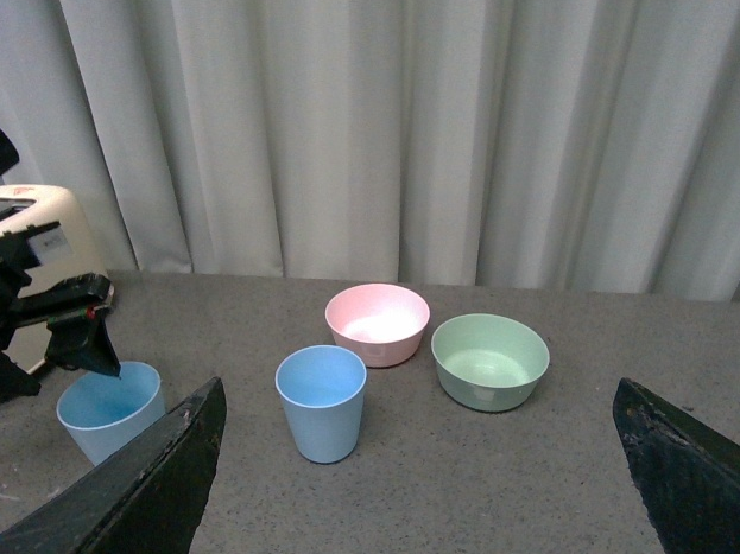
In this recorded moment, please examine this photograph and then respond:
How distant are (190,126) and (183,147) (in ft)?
0.112

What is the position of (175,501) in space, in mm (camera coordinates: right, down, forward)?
(-33, 38, 78)

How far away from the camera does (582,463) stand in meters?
0.418

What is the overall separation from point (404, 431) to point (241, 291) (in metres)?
0.341

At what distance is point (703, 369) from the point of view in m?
0.528

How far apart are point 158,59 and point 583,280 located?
2.181 feet

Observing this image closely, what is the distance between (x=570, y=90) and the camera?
55.5 cm

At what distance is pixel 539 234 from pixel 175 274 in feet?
1.776

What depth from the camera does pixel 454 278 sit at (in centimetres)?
69.5

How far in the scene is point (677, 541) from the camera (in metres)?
0.081

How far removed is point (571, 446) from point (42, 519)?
456 millimetres

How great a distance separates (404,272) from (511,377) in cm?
26.3

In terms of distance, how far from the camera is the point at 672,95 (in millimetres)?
554

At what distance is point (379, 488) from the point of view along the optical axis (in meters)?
0.397

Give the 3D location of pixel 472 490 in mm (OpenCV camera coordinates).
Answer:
(86, 181, 395)

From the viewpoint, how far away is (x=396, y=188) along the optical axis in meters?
0.639

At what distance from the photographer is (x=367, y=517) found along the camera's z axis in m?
0.374

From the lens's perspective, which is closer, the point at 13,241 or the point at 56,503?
the point at 56,503

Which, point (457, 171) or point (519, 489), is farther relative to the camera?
point (457, 171)

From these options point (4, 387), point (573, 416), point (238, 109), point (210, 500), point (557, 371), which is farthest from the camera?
point (238, 109)

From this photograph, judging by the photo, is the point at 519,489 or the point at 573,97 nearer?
the point at 519,489

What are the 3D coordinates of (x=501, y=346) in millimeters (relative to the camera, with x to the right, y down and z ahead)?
(150, 80, 536)

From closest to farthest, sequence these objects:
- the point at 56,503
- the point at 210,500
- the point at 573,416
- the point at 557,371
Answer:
the point at 56,503 < the point at 210,500 < the point at 573,416 < the point at 557,371
